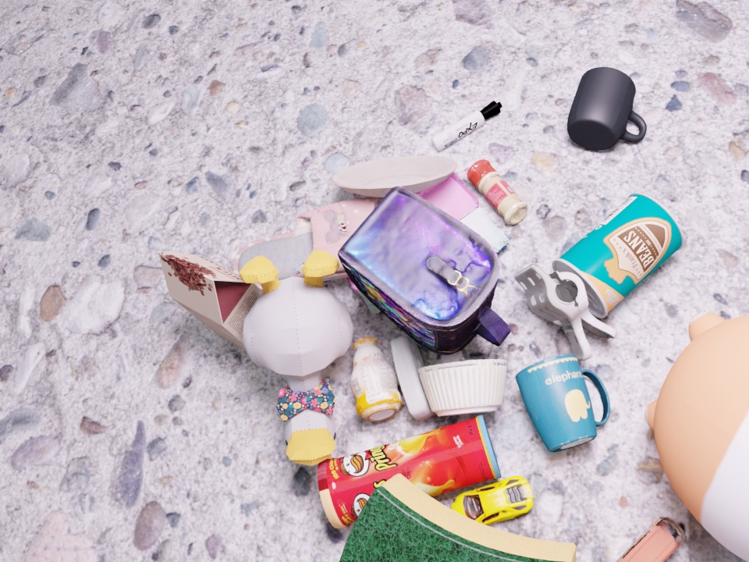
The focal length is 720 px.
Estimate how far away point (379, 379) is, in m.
0.930
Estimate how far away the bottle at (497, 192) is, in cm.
106.5
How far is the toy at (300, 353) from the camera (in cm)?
93.7
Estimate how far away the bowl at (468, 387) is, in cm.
91.4
